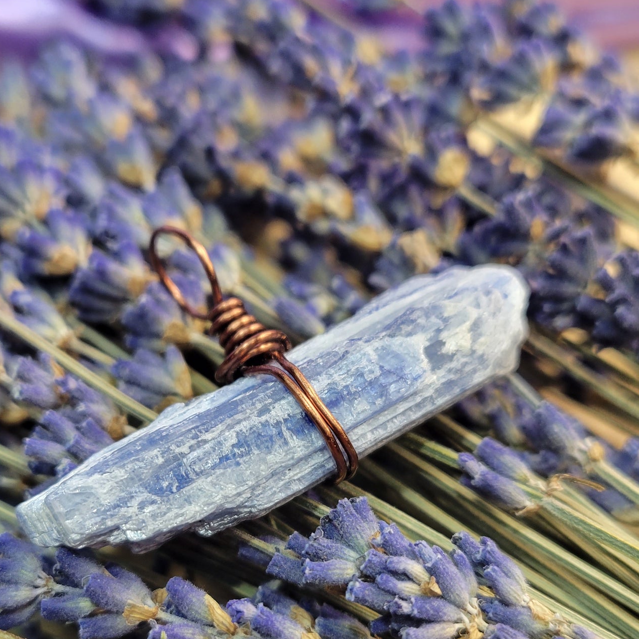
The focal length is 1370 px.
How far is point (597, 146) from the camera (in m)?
0.143
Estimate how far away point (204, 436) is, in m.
0.116
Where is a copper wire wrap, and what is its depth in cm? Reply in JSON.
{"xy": [255, 348], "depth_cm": 12.1}
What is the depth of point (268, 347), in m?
0.122
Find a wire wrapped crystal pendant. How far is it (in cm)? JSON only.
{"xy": [278, 431], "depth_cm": 11.7}
